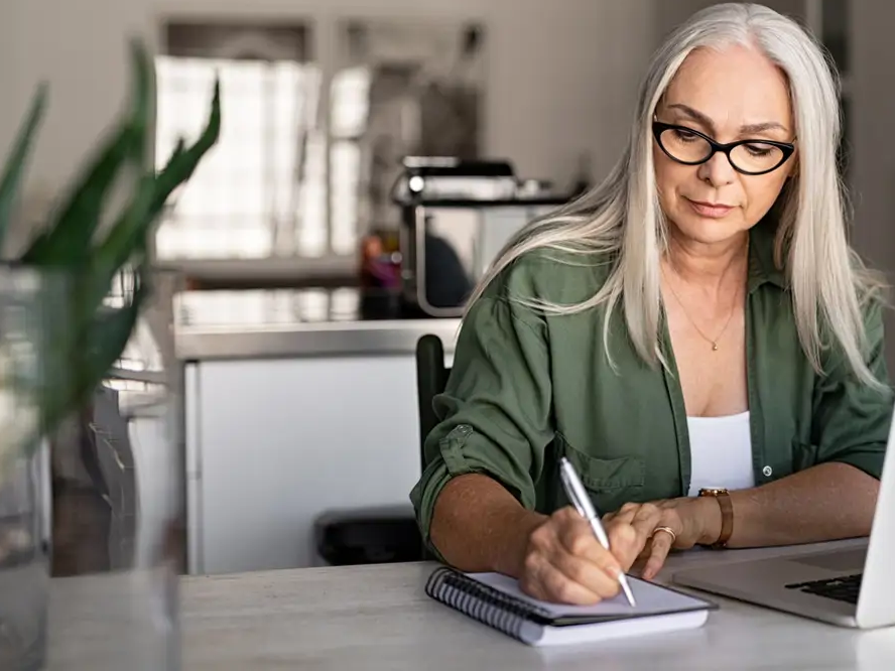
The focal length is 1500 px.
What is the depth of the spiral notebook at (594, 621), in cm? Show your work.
Endpoints: (425, 590), (715, 608)
Real size ~ 21.3 cm
Size in pixels = sqrt((715 - 425)**2 + (608 - 590)**2) = 291 px
Depth = focal length * real size / size in pixels = 1500 * 21.3 / 291 = 109.8 cm
